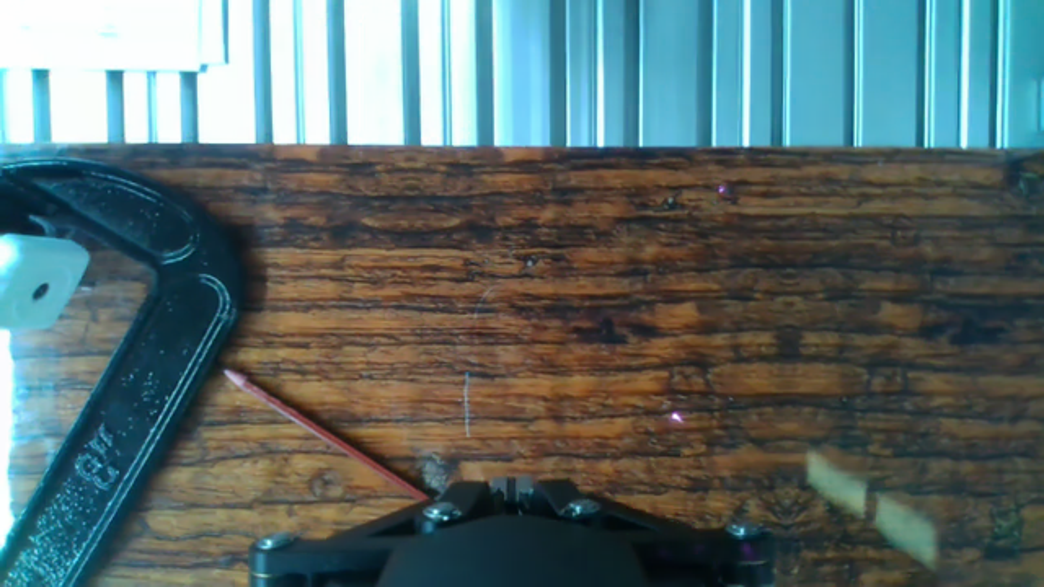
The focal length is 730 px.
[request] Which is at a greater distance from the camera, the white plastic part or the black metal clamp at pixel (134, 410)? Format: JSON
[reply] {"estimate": "black metal clamp"}
